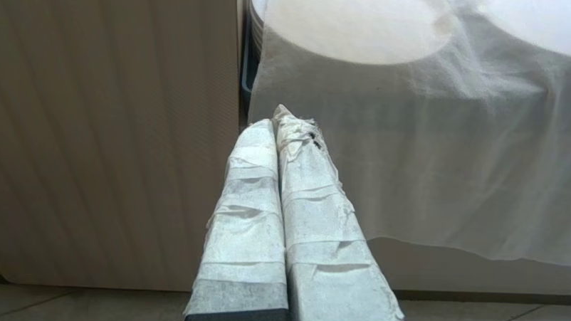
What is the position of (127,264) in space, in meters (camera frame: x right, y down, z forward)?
(-0.245, 0.160, 0.671)

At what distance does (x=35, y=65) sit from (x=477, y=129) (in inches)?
17.95

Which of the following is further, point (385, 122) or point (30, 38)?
point (385, 122)

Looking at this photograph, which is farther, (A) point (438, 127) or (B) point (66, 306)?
(B) point (66, 306)

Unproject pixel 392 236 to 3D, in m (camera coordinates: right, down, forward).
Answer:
(0.140, 0.103, 0.628)

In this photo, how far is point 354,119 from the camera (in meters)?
0.49

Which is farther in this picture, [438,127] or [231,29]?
[438,127]

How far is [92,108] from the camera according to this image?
45.4 cm

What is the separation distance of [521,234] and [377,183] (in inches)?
8.93

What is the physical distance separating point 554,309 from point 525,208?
334 mm

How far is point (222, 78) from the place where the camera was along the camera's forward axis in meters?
0.43

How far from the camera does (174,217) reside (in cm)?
58.9

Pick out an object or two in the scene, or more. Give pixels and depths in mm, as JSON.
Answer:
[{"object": "white-draped plates", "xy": [493, 19], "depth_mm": 530}]

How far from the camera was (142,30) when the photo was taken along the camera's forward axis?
15.38 inches

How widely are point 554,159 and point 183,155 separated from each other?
16.48 inches

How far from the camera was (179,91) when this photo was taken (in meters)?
0.44

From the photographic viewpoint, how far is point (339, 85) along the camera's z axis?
468 millimetres

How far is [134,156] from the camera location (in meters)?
0.51
